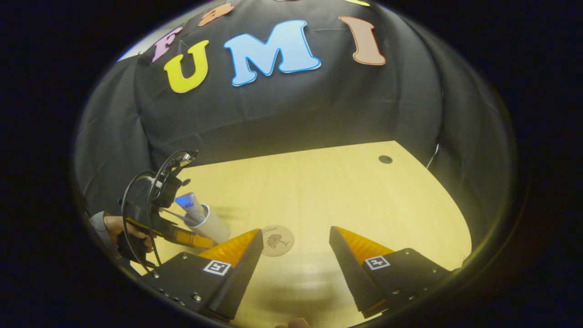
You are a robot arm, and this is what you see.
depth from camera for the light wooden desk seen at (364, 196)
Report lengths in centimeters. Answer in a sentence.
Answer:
Seen from the camera, the light wooden desk seen at (364, 196) lies at a depth of 35.3 centimeters.
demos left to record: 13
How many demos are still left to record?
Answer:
13 demos
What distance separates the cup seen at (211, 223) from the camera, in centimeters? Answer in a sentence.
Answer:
The photo places the cup seen at (211, 223) at a depth of 25.4 centimeters.
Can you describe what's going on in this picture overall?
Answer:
A fisheye view shows a light wooden table with a round tan coaster and a pale cup holding something blue and white. Black cloth hangs behind it with big colourful letters, including U, M and I. A gripper's two jaws reach in from the bottom, and a hand is by some black equipment on the left.
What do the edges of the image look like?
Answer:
Black, with a rounded fisheye view inside.
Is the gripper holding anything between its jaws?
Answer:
No, the jaws are open and empty.
